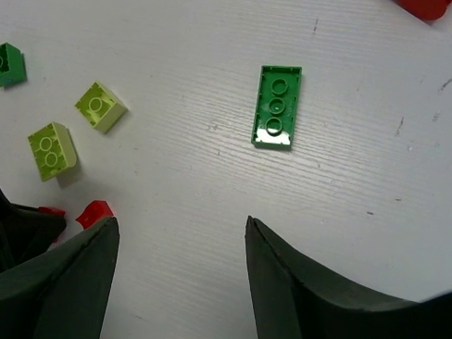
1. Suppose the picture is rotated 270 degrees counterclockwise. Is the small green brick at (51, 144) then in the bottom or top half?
top
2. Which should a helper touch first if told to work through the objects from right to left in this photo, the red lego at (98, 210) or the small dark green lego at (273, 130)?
the small dark green lego
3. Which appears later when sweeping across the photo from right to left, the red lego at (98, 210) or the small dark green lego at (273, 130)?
the red lego
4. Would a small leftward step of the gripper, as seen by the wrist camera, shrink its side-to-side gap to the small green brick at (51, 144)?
yes
